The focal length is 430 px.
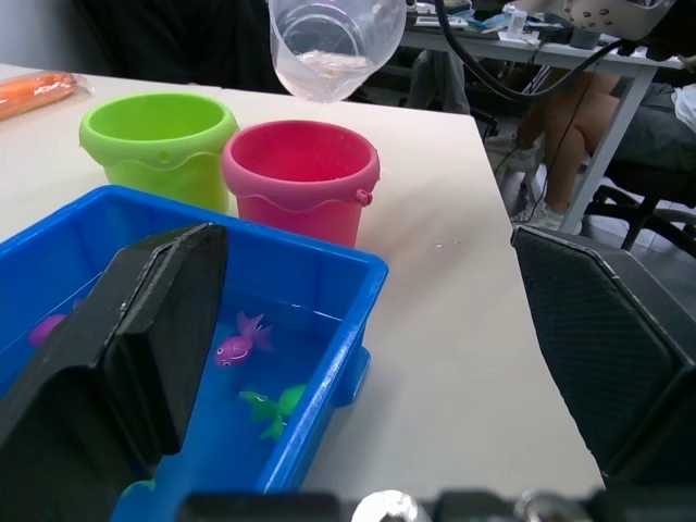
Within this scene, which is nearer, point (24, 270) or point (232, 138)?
point (24, 270)

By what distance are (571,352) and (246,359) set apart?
0.658 feet

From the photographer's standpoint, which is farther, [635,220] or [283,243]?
[635,220]

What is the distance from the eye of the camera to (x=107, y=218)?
0.27 meters

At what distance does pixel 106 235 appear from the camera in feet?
0.88

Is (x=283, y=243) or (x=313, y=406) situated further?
(x=283, y=243)

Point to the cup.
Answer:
[332, 42]

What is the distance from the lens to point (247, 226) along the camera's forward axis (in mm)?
242

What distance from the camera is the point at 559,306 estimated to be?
0.266 ft

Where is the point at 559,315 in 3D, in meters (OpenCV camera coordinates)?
(0.041, 0.011, 0.081)

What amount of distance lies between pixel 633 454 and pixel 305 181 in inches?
12.51

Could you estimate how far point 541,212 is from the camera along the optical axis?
1422 mm

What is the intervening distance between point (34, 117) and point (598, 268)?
67.9 cm

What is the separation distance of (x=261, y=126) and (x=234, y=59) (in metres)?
0.65

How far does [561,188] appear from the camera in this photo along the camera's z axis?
135.7 cm

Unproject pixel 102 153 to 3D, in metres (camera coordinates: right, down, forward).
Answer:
(-0.171, -0.074, 0.296)

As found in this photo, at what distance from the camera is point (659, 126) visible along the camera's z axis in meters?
1.23

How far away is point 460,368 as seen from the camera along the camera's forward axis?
0.877 feet
